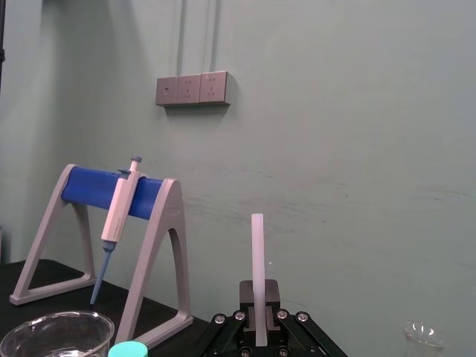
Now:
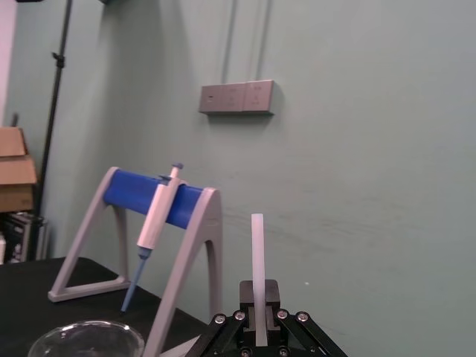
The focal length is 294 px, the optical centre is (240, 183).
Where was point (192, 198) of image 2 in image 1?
[153, 190]
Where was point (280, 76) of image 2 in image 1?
[234, 67]
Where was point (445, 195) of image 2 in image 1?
[384, 173]
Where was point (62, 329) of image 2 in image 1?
[31, 323]
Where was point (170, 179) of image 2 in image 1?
[130, 173]
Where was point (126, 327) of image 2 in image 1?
[96, 314]
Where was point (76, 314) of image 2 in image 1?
[42, 312]
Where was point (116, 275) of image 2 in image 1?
[81, 273]
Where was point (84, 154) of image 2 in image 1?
[35, 152]
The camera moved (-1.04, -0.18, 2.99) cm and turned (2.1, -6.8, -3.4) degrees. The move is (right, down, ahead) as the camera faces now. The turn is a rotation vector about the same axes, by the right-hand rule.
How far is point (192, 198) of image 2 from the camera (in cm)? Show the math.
In image 1: (153, 190)
Lens distortion: small
With the camera's turn undone = (153, 190) rotated by (-2.1, 6.8, 3.4) degrees = (189, 196)
Shift in x = 189 - 192 = -3 px, too small to triangulate
Estimated depth ~ 47.0 cm
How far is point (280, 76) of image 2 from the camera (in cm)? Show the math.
In image 1: (234, 67)
Lens distortion: small
With the camera's turn undone = (234, 67) rotated by (-2.1, 6.8, 3.4) degrees = (275, 80)
Shift in x = 275 - 280 = -5 px, too small to triangulate
Estimated depth ~ 81.3 cm
